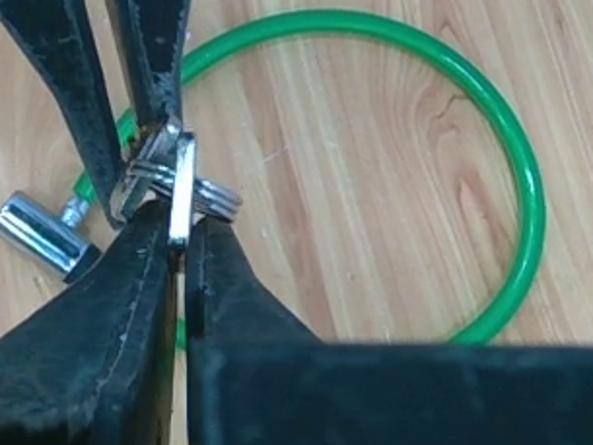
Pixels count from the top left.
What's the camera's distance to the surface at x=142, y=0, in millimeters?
128 millimeters
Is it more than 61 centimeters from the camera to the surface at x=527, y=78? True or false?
False
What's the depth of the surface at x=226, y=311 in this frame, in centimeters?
9.7 centimeters
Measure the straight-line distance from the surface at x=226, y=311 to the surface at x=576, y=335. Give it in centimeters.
36.6 centimeters
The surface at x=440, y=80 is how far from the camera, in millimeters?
436 millimeters
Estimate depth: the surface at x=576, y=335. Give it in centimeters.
43.1 centimeters
